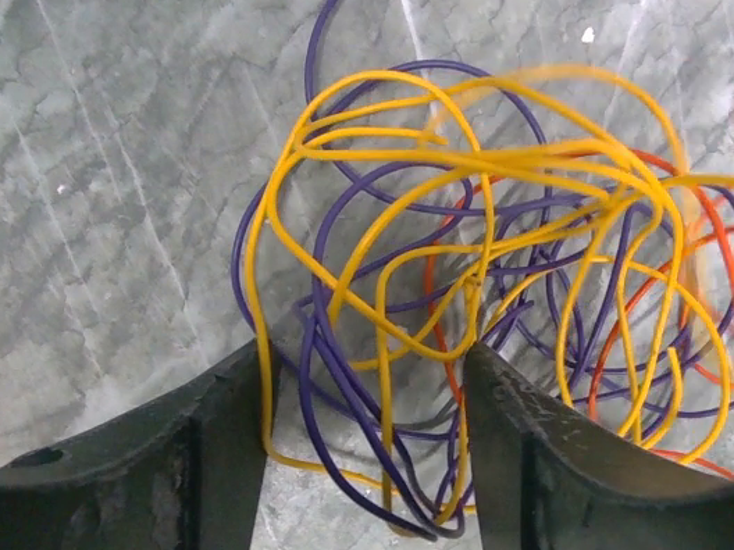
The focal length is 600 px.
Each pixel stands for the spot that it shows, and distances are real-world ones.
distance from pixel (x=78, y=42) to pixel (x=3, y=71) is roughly 0.7 inches
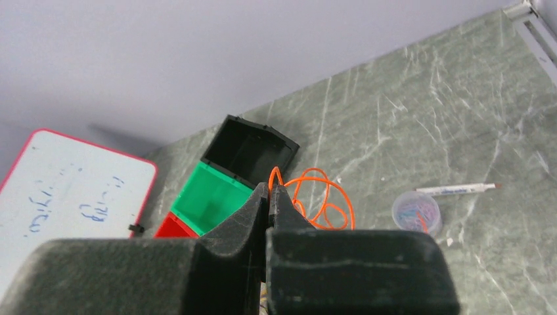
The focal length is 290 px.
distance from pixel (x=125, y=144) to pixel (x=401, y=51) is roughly 31.5 inches
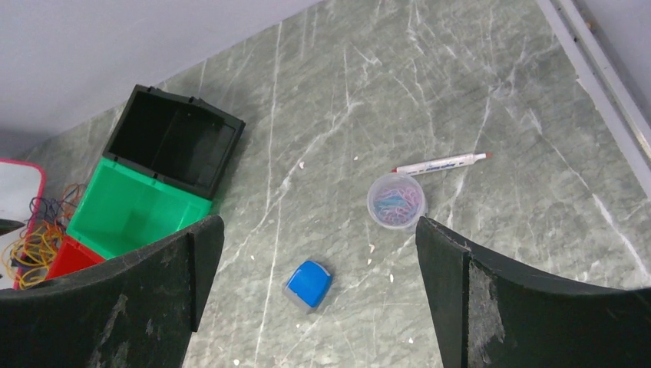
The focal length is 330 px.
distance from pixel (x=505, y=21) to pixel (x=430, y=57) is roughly 3.8 inches
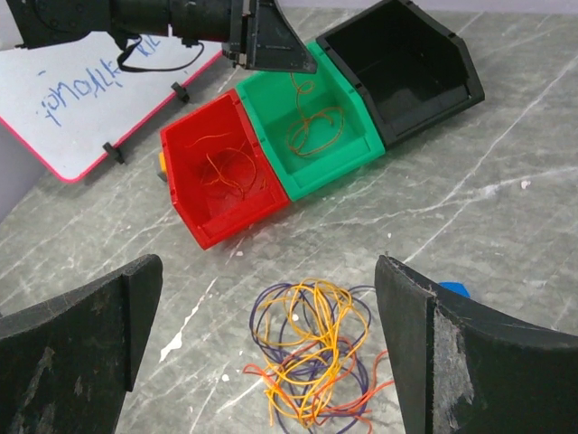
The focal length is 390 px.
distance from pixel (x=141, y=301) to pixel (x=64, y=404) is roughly 1.9 inches
